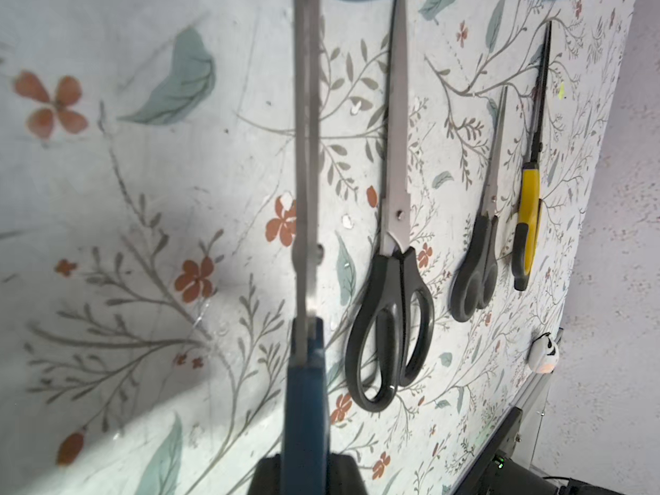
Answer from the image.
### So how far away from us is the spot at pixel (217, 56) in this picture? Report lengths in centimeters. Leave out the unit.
9.1

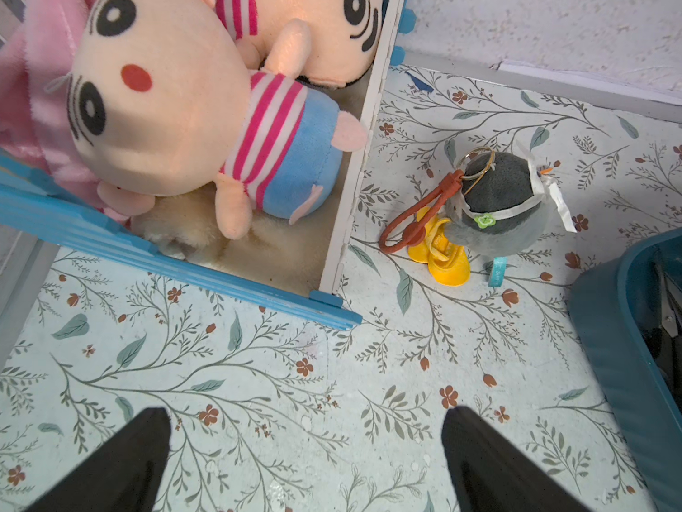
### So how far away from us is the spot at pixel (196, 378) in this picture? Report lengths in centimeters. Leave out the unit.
25.4

